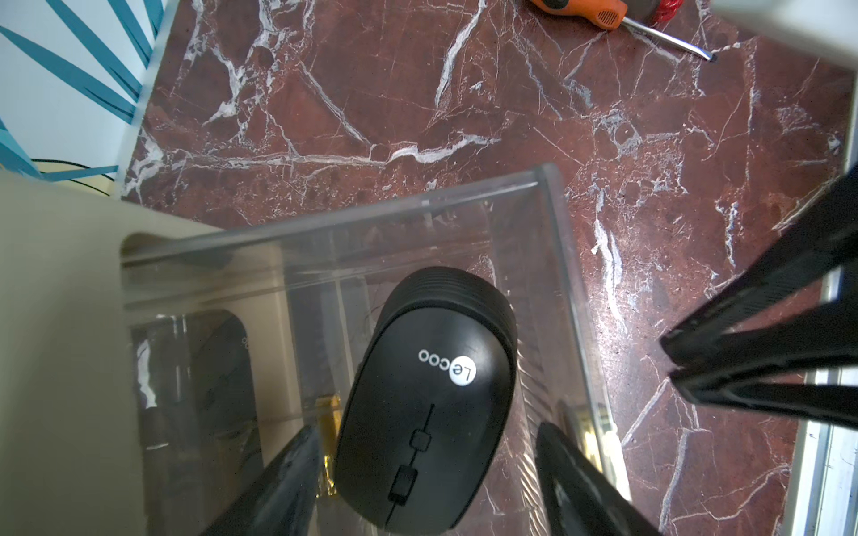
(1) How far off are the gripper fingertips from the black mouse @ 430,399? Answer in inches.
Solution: 0.5
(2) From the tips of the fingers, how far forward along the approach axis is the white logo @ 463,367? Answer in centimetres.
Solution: 1.5
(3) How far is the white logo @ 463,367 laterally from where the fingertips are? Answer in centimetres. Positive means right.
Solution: +1.2
